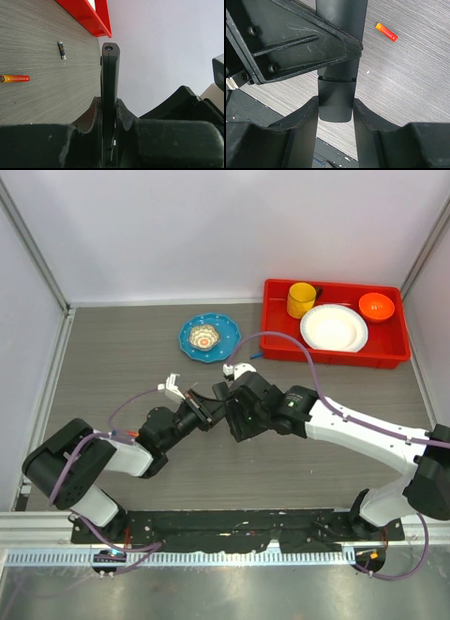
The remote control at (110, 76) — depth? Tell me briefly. 3.8 in or so.
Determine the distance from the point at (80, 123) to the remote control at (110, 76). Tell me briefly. About 1.4 in, straight-line.
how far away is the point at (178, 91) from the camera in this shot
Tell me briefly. 6.8 in or so.
